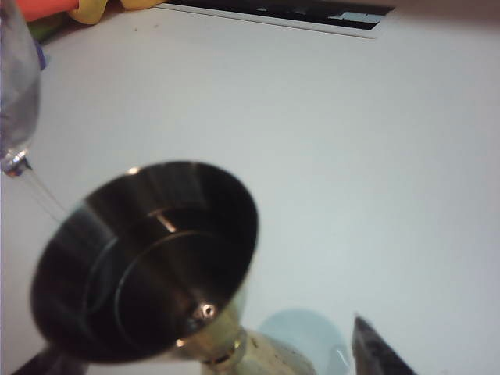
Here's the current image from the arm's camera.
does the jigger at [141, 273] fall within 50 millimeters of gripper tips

Yes.

